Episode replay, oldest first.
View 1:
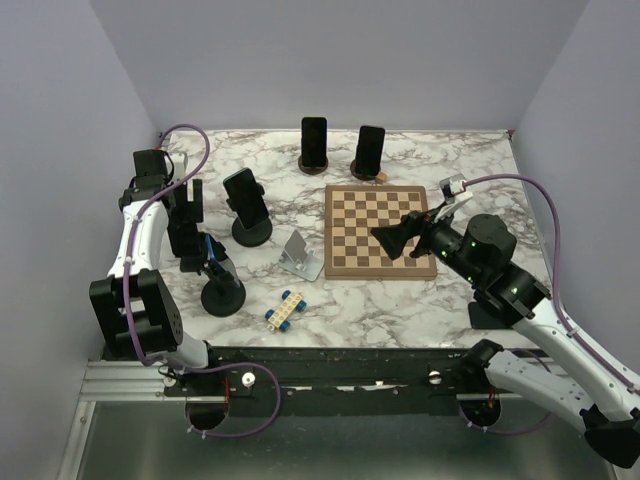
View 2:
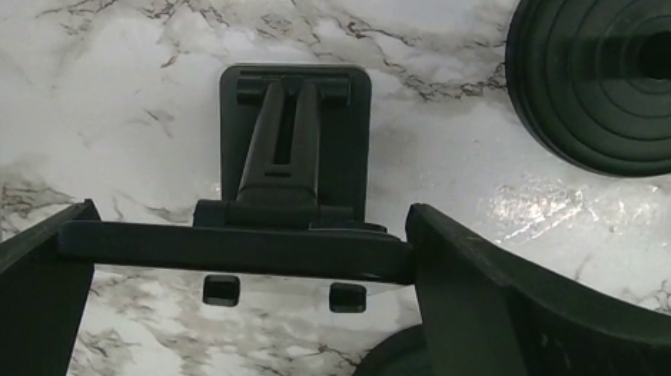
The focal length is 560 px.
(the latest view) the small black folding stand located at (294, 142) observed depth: 8 inches
